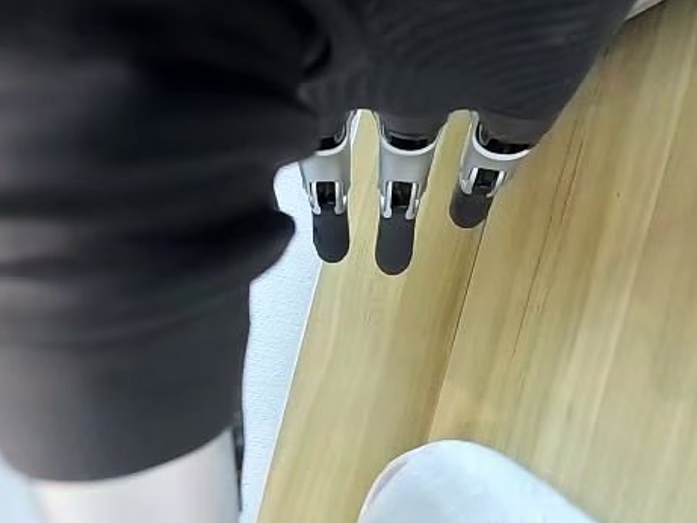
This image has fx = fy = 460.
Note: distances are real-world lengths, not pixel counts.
measured distance point [566, 259] to point [691, 390]:
2.7 in
depth of point [566, 259]:
6.6 in
point [551, 351] range from camera:
6.4 in
